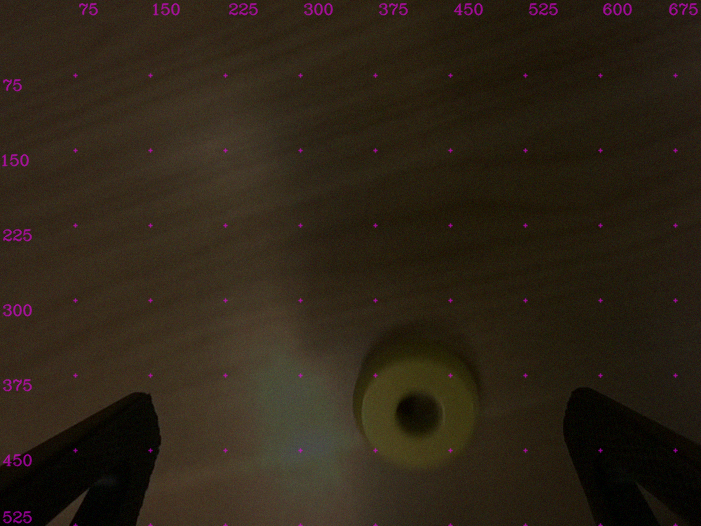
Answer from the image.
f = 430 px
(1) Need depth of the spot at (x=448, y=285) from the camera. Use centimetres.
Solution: approx. 17.6 centimetres
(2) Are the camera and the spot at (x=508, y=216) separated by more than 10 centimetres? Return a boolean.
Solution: true
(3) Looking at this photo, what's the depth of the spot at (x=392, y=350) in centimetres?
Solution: approx. 17.1 centimetres
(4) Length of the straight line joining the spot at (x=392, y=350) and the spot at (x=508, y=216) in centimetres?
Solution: approx. 7.1 centimetres
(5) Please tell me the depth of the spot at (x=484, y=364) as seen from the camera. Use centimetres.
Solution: approx. 17.8 centimetres
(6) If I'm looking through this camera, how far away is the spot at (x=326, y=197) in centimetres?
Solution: approx. 17.6 centimetres
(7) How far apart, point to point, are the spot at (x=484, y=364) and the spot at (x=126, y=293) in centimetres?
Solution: approx. 15.6 centimetres
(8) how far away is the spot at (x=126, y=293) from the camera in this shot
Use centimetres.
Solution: approx. 18.5 centimetres
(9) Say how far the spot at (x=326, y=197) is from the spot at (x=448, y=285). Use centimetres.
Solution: approx. 6.1 centimetres
